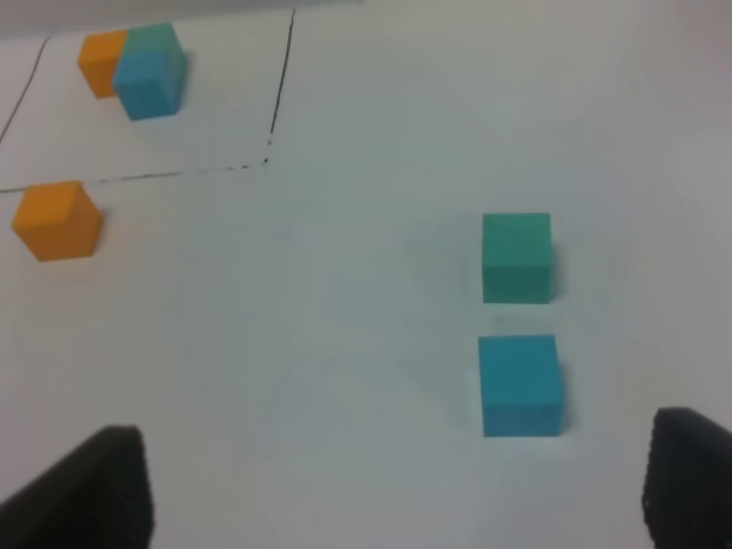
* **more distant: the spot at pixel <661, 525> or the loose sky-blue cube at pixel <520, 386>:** The loose sky-blue cube at pixel <520, 386>
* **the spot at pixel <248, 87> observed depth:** 60.2 cm
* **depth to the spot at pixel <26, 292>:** 48.3 cm
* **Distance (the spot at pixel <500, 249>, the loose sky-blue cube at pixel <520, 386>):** 9.1 cm
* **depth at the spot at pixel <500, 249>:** 40.9 cm
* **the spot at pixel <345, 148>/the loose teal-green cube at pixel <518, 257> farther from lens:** The spot at pixel <345, 148>
